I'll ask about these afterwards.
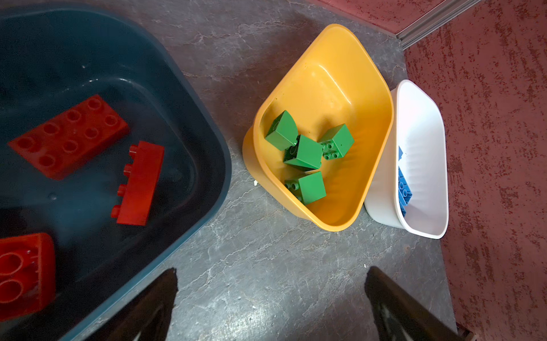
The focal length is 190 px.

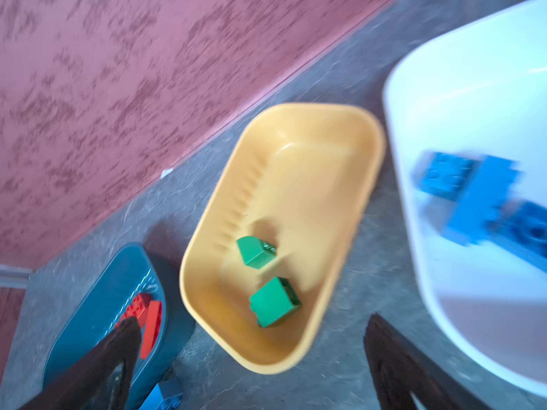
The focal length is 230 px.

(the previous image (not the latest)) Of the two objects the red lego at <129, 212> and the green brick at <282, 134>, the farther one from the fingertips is the green brick.
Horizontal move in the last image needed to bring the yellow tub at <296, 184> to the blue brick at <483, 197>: right.
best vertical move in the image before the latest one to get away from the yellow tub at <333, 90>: down
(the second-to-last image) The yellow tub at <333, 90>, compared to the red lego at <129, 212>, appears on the right side in the image.
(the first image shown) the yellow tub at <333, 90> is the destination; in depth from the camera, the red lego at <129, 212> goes farther
